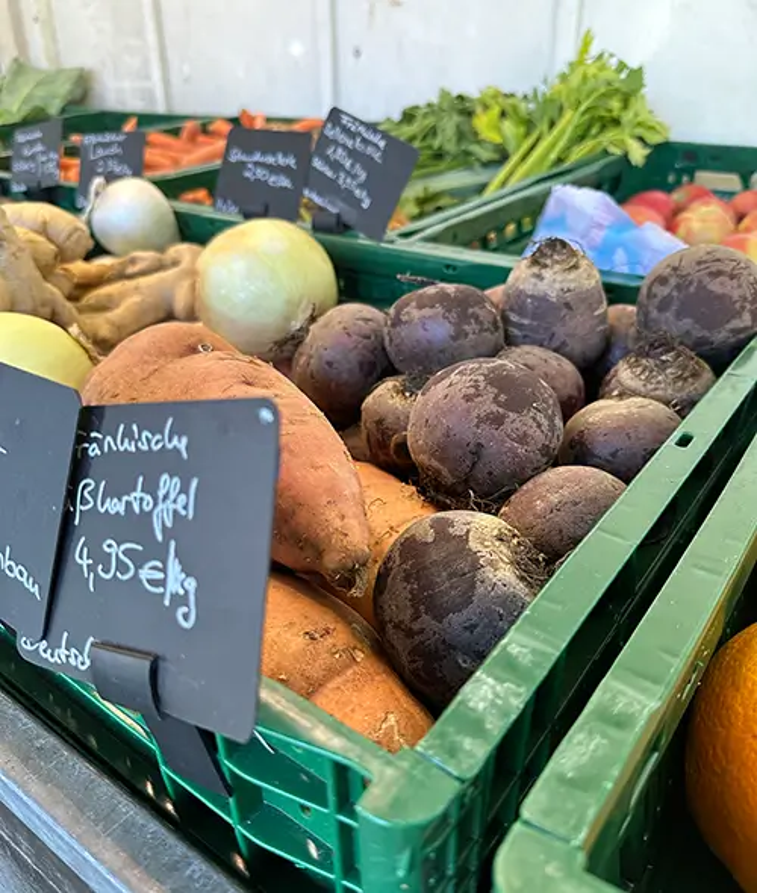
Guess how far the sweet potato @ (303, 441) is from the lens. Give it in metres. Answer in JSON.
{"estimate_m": 0.598}
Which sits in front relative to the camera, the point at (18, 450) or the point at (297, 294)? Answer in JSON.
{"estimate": "point at (18, 450)"}
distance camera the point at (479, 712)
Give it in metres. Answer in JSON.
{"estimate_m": 0.501}
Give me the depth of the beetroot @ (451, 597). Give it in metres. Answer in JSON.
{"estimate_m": 0.564}
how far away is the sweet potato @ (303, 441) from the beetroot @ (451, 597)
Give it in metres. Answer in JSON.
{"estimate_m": 0.104}
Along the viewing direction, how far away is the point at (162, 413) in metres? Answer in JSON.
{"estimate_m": 0.514}
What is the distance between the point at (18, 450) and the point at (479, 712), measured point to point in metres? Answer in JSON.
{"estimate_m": 0.224}
